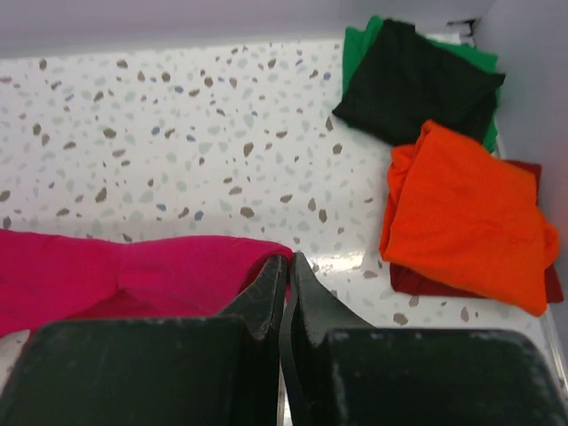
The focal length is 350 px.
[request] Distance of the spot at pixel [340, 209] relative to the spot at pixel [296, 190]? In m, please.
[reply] roughly 0.072 m
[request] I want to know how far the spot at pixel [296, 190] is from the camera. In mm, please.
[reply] roughly 533 mm
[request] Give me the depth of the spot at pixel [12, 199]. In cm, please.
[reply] roughly 50.8 cm
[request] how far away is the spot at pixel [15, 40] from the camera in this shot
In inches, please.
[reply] roughly 22.5 in
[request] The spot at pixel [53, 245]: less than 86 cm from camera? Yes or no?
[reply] yes
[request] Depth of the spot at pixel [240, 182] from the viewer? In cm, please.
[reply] roughly 53.2 cm
